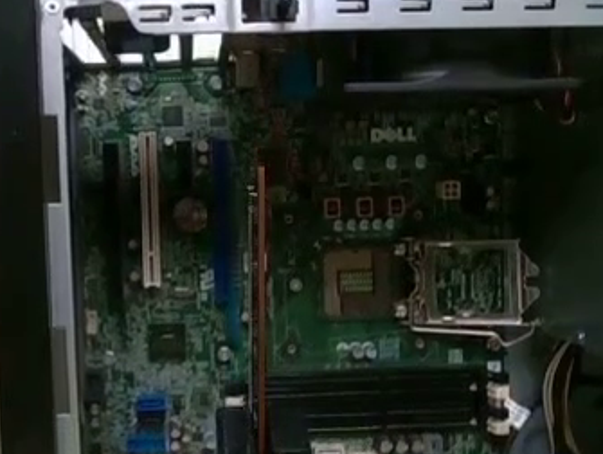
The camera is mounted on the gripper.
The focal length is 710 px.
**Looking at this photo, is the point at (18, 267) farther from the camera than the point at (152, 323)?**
No

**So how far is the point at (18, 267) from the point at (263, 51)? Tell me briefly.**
That's roughly 7.4 in.

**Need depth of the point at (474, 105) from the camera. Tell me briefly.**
Somewhere near 16.6 in.

